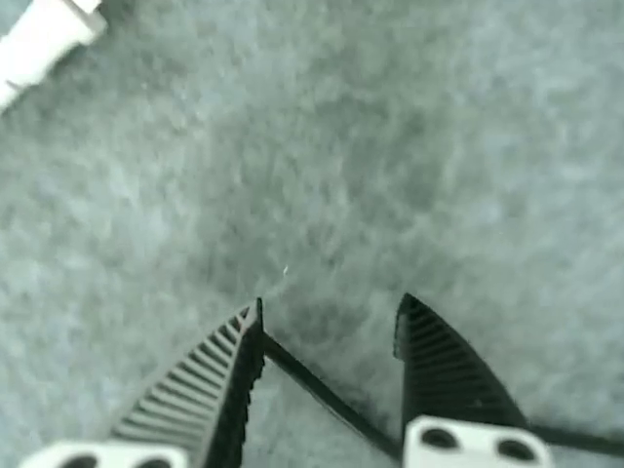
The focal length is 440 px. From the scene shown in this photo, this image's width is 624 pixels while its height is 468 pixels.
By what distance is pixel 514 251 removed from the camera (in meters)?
0.11

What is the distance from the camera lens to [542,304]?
11.5cm

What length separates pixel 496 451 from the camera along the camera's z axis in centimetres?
6.8

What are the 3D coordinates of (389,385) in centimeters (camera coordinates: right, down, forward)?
(2.3, 4.1, 11.7)

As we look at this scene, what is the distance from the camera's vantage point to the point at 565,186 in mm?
105

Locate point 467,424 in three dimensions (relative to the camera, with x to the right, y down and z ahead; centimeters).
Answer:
(2.7, 3.2, 7.3)

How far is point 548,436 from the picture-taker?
0.12m

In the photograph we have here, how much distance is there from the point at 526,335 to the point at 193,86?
103 mm

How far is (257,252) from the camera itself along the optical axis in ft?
0.35

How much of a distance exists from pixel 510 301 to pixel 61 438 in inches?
4.65

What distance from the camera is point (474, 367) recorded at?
0.09 meters

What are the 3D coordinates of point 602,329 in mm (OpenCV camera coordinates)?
(80, 26, 118)

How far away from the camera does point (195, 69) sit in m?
0.09

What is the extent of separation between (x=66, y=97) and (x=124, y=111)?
12 mm

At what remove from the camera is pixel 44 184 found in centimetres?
9.7

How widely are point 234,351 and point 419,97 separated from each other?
0.07 meters

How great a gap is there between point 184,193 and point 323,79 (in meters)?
0.04
